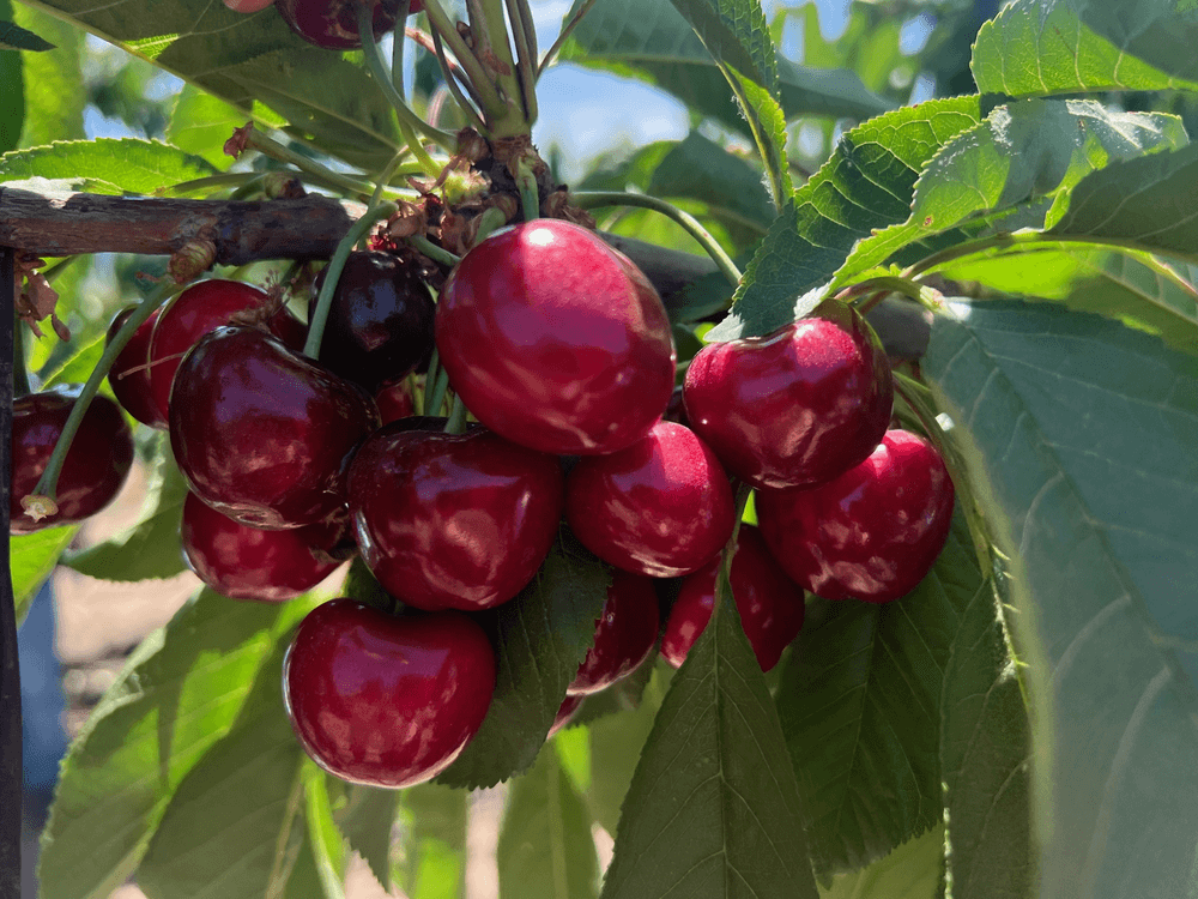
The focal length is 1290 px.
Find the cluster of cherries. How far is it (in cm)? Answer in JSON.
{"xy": [500, 471], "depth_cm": 14.4}
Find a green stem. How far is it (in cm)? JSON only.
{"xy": [89, 393], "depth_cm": 16.0}
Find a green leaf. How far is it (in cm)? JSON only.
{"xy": [875, 712], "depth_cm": 18.0}
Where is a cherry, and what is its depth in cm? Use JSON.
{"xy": [556, 341], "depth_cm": 13.4}
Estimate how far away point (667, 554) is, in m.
0.148
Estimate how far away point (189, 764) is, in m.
0.211
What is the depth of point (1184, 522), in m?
0.126
